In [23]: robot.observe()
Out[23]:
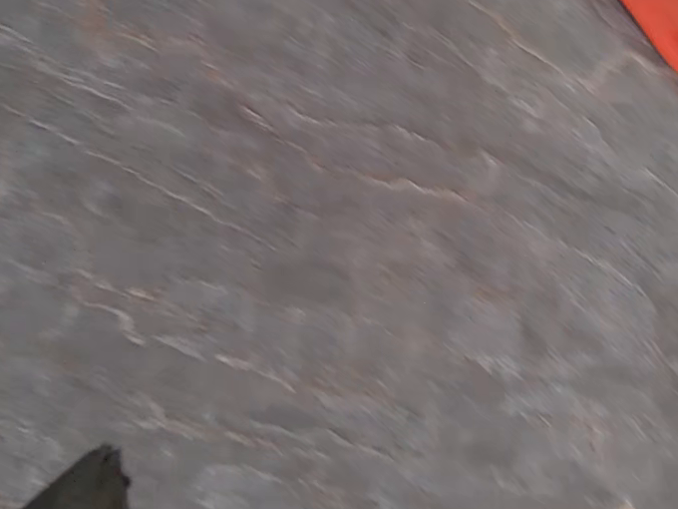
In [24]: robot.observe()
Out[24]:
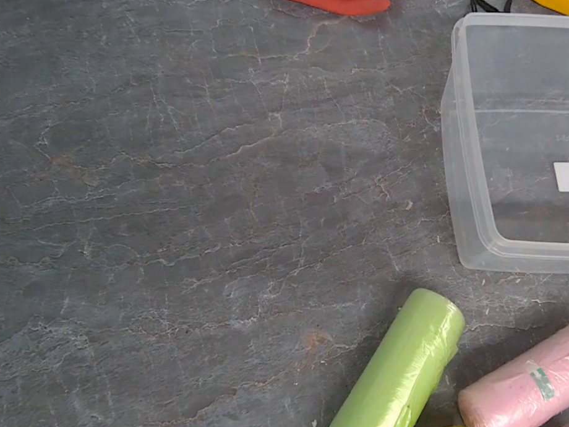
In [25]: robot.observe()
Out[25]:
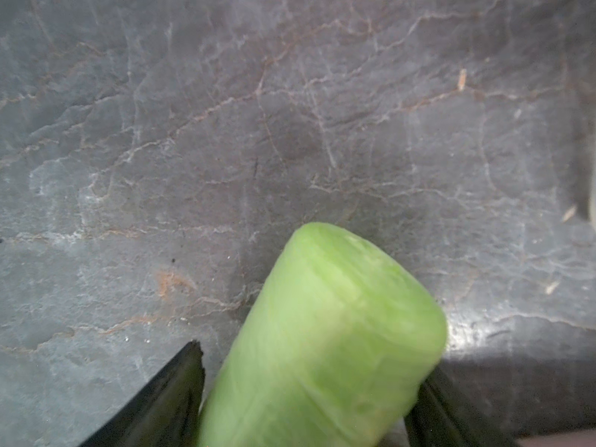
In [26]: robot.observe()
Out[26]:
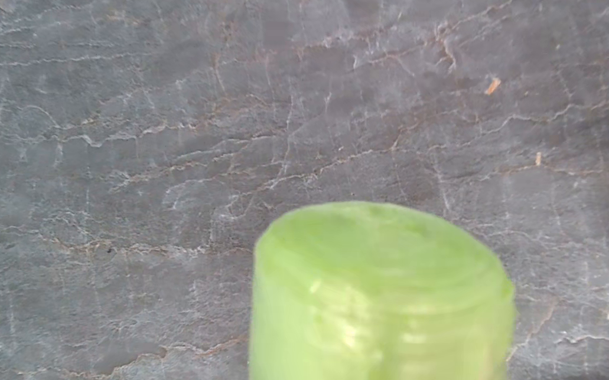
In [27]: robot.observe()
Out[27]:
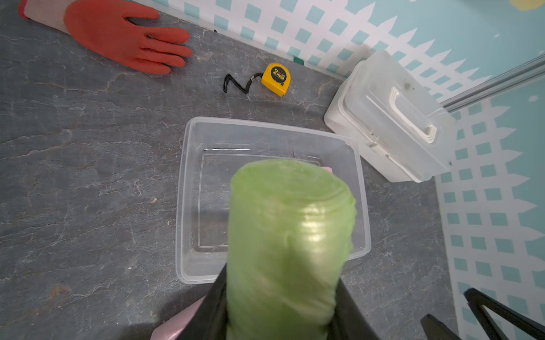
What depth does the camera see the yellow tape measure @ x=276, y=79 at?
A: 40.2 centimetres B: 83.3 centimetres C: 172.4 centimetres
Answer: A
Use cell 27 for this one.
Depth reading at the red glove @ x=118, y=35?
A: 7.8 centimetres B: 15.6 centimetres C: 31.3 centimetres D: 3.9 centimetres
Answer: C
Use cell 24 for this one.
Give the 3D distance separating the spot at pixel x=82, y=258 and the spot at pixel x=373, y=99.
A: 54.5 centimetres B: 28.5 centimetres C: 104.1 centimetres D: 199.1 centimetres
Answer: B
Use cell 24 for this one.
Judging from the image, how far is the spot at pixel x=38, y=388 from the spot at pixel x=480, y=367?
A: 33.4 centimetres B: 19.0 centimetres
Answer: A
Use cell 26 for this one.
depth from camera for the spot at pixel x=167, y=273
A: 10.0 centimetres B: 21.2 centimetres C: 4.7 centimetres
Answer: B
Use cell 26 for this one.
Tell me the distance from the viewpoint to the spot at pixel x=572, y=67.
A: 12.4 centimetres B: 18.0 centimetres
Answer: B
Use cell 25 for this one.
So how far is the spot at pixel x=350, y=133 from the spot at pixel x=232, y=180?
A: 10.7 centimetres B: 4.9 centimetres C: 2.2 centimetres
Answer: B
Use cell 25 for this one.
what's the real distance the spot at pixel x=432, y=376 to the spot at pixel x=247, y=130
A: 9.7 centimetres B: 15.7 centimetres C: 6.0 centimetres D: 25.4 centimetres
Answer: A
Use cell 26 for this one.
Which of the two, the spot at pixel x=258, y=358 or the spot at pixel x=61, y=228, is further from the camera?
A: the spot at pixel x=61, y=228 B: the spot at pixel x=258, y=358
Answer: A
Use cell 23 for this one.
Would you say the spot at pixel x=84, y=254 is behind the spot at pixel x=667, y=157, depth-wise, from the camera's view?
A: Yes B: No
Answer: B
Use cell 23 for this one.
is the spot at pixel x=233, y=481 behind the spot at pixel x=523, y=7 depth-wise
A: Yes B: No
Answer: B
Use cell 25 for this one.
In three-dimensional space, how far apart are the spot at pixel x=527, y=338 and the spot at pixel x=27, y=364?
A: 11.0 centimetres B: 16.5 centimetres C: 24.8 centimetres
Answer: C
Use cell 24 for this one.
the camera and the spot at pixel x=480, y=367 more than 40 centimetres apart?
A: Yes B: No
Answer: B
